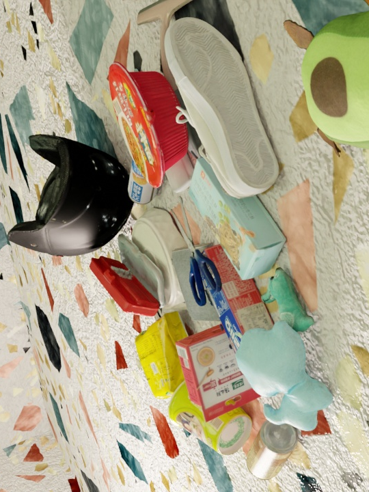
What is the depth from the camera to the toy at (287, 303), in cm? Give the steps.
Edges: (270, 277), (312, 324)
Physical size across the line of sight ≈ 8.5 cm
Size in the image = √((312 - 270)² + (324 - 277)²) = 63 px
Focal length ≈ 630 px
Depth = focal length × physical size / size in the image = 630 × 8.5 / 63 = 85.0 cm
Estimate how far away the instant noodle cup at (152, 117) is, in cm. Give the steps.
Edges: (115, 62), (156, 187)
Physical size across the line of sight ≈ 20.0 cm
Size in the image = √((156 - 115)² + (187 - 62)²) = 132 px
Depth = focal length × physical size / size in the image = 630 × 20.0 / 132 = 95.5 cm
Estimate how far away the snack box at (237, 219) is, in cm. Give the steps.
Edges: (198, 158), (270, 269)
Physical size across the line of sight ≈ 18.5 cm
Size in the image = √((270 - 198)² + (269 - 158)²) = 132 px
Depth = focal length × physical size / size in the image = 630 × 18.5 / 132 = 88.3 cm
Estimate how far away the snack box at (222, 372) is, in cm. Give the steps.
Edges: (191, 334), (230, 411)
Physical size across the line of sight ≈ 13.6 cm
Size in the image = √((230 - 191)² + (411 - 334)²) = 86 px
Depth = focal length × physical size / size in the image = 630 × 13.6 / 86 = 99.6 cm
